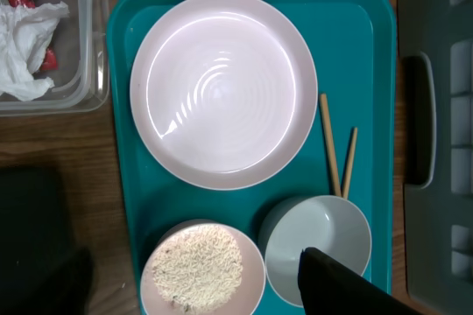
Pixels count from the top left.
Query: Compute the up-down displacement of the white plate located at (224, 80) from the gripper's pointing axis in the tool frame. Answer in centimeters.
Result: 1.7 cm up
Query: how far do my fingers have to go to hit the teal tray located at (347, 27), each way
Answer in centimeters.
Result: 16.5 cm to the right / 6.5 cm up / 27.3 cm forward
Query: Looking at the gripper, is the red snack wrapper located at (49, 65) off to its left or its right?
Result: left
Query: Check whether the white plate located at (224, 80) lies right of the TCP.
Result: yes
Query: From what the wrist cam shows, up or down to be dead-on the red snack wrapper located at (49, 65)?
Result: up
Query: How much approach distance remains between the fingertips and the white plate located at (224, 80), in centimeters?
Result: approximately 22.1 cm
